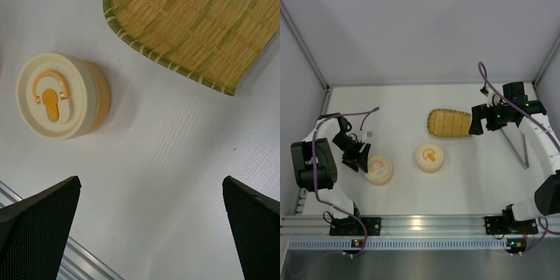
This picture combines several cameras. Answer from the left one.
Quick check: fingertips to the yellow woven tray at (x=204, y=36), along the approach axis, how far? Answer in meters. Approx. 0.206 m
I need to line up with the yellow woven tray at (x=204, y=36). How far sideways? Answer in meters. 0.064 m right
